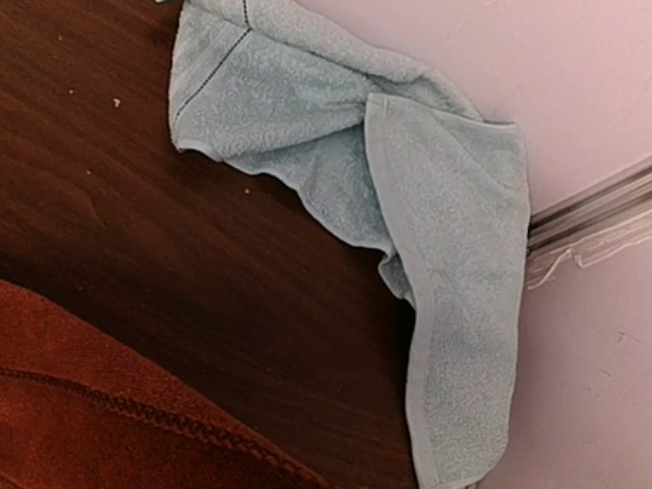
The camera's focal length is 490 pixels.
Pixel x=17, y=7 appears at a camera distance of 27.0cm.
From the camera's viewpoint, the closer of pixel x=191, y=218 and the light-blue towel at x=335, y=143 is pixel x=191, y=218.
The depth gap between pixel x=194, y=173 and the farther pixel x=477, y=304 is 4.8cm.
